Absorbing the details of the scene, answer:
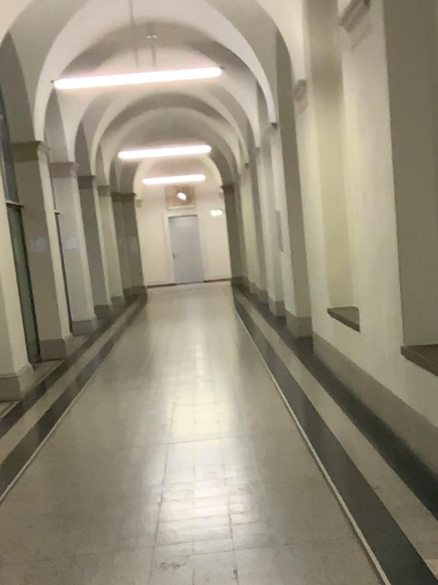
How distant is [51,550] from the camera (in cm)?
465

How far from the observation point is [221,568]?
13.7 feet

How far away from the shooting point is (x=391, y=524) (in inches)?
179

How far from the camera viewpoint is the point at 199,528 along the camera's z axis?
4.74m

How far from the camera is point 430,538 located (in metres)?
4.29
